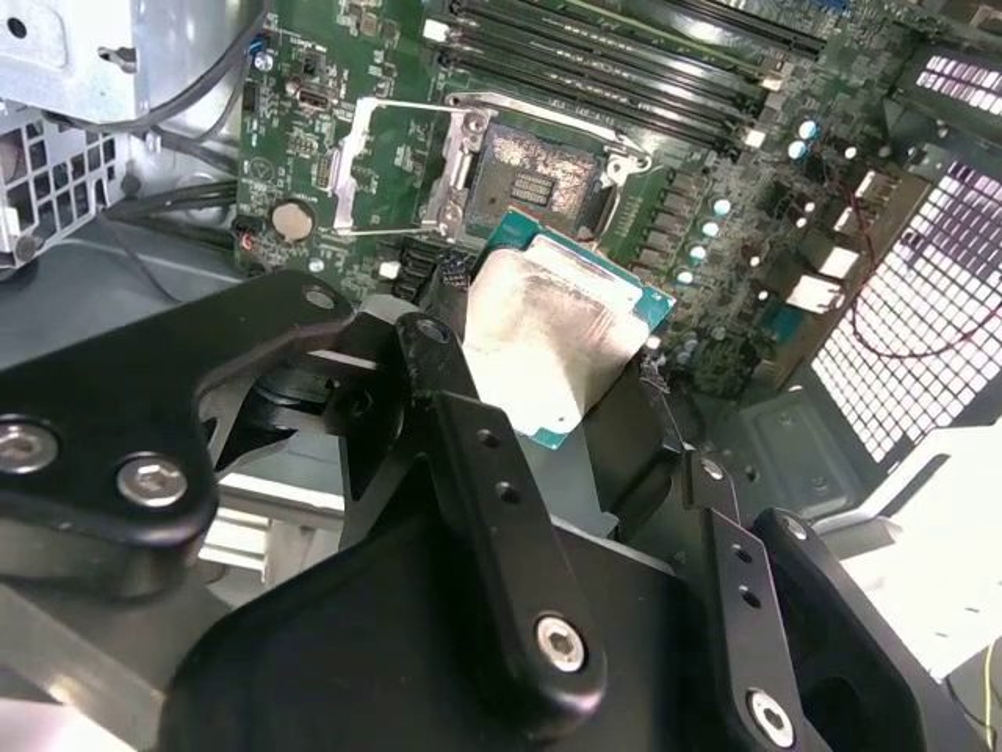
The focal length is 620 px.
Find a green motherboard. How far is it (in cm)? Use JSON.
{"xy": [677, 133], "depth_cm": 29.1}
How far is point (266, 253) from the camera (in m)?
0.33
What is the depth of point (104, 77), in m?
0.21
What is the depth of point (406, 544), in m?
0.07
